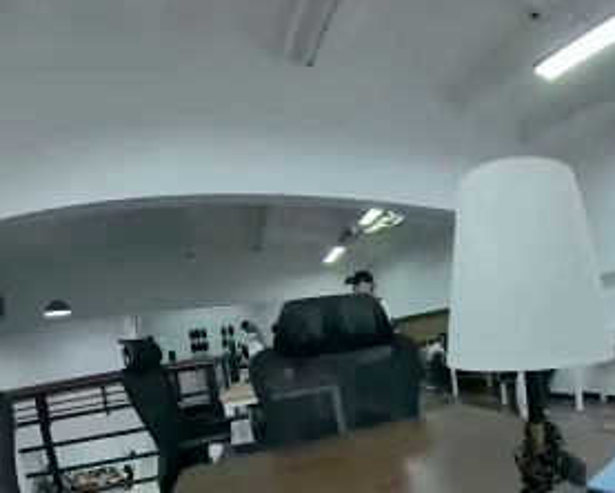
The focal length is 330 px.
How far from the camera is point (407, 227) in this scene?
21.438ft

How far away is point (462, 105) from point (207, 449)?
12.429ft

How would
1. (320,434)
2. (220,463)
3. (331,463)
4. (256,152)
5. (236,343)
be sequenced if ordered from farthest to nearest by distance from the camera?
(236,343)
(256,152)
(320,434)
(220,463)
(331,463)

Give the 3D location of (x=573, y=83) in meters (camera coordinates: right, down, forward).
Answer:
(2.422, -1.931, 2.801)

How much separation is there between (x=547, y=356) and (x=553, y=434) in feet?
0.381

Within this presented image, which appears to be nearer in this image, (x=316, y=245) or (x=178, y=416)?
(x=178, y=416)

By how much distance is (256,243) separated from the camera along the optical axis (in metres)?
6.550

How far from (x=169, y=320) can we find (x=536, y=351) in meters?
6.732

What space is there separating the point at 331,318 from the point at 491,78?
3191 mm

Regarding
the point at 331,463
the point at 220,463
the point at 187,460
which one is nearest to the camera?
the point at 331,463

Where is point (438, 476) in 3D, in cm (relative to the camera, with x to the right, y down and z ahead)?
(18.9, 37.1, 43.3)

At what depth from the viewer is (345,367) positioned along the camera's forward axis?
0.990 metres

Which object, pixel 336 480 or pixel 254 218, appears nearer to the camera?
pixel 336 480

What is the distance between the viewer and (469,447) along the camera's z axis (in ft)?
1.715

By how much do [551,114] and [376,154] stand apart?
2126mm

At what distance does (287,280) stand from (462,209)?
6.226 m

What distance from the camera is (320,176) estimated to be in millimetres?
2992

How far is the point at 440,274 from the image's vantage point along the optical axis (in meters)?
5.976

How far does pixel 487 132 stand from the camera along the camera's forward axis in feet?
11.830

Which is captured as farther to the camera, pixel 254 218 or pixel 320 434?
pixel 254 218

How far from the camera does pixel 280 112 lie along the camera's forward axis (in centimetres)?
306.0

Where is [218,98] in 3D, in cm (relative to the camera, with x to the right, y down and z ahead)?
(-74.9, -118.0, 296.5)

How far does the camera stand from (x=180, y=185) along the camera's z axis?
9.001 feet
